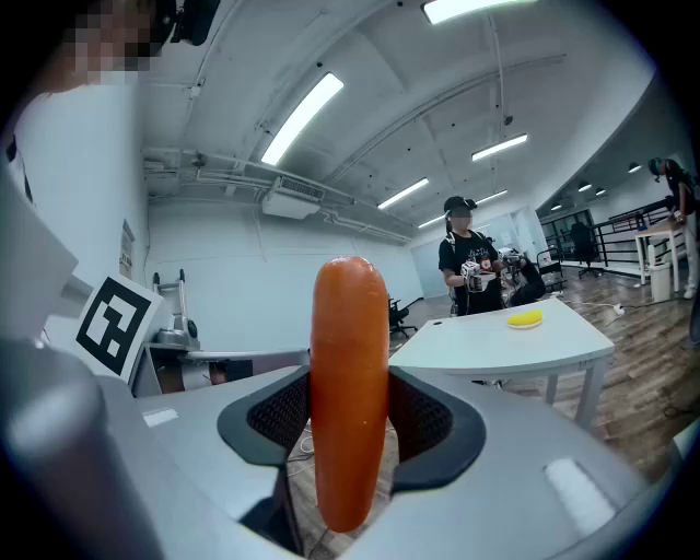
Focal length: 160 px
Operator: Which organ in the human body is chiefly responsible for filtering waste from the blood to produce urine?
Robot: The kidney filters waste from the blood to produce urine.
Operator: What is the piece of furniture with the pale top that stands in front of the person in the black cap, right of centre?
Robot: It is a white table.
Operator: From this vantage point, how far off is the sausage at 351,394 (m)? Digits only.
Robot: 0.08
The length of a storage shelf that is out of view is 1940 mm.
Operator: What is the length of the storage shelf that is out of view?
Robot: The storage shelf is 1940 mm long.
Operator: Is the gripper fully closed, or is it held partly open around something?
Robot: Partly open, around an object
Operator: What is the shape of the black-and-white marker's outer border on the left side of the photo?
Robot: Square
